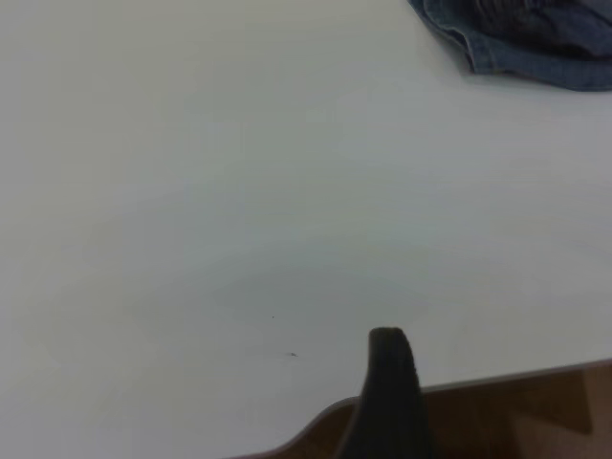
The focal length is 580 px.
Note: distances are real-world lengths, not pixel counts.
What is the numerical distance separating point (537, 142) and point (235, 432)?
1.111ft

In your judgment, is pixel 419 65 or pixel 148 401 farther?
pixel 419 65

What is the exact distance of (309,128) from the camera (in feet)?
1.677

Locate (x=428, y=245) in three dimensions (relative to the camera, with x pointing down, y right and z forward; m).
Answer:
(0.007, 0.091, 0.451)

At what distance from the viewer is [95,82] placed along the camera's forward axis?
0.534 m

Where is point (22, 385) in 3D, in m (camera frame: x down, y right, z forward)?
(0.102, -0.195, 0.401)

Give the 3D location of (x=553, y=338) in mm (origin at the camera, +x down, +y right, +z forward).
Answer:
(72, 168, 409)

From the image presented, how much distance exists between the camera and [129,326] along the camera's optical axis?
1.383ft

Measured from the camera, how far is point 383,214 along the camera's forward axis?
18.36 inches

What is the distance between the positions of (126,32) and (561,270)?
44.1 centimetres

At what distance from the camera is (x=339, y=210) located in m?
0.469

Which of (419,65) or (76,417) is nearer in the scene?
(76,417)

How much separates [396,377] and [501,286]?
13.85 inches

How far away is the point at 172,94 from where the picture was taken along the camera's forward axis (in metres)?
0.530

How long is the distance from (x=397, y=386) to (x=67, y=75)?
0.527 meters

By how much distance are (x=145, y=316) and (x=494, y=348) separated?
0.812ft

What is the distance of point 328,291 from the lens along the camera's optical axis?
0.432 metres

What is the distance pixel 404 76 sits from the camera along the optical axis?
1.774 ft

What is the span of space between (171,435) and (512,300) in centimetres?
25.2

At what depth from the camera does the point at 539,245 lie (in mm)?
448
